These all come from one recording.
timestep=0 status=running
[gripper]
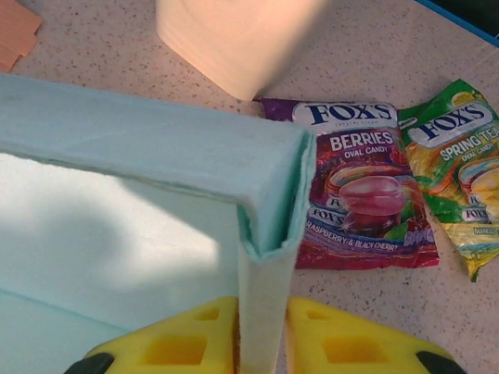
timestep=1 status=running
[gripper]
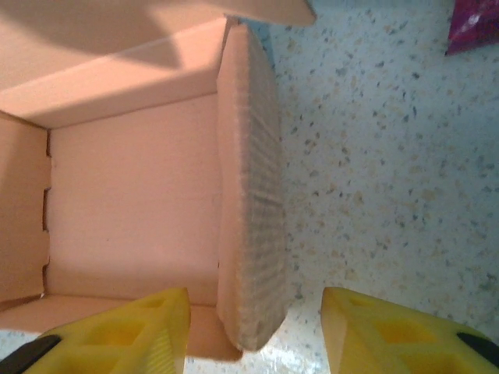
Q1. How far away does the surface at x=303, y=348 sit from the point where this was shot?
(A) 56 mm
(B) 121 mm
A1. B

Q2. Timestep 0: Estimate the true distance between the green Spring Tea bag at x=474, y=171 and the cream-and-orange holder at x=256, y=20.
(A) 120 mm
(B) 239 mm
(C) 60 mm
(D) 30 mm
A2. B

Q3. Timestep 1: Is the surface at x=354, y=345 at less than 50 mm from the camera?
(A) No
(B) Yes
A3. A

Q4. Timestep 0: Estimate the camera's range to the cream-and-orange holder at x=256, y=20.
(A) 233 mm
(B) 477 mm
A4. A

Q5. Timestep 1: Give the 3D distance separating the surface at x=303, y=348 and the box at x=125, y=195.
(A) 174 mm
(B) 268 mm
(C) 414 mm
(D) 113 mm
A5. D

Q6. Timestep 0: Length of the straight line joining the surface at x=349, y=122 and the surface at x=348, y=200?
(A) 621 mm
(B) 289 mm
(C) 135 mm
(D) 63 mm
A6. D

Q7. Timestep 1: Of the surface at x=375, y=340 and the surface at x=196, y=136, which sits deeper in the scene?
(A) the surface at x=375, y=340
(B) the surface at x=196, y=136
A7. B

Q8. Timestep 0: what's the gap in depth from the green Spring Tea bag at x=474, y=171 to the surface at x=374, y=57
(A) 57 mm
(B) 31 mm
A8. A

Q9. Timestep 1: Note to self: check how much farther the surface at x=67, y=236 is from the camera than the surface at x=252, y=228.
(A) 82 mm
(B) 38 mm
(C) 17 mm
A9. A

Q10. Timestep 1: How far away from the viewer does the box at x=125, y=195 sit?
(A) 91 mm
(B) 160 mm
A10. B

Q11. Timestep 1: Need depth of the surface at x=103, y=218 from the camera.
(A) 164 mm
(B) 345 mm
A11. A

